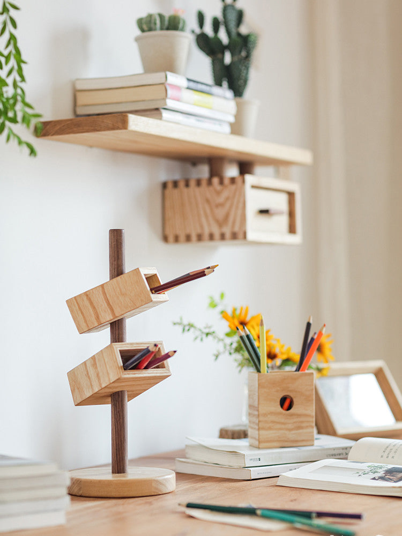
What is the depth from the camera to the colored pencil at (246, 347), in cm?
196.1
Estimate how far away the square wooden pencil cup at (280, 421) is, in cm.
193.2
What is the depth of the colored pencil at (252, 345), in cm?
196.3
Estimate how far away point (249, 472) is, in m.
1.870
